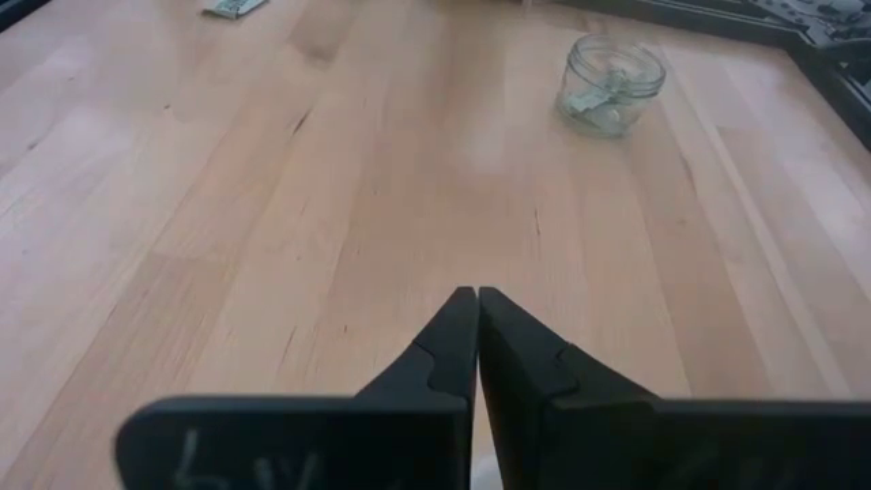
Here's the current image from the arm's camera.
- I'd like to know the width of the smaller cup at pixel (615, 72). (Unit: millimetres)
- Maybe 65 millimeters.
- From this vantage point, how far off is the smaller cup at pixel (615, 72)? (Unit: millimetres)
- The smaller cup at pixel (615, 72) sits about 330 millimeters away.
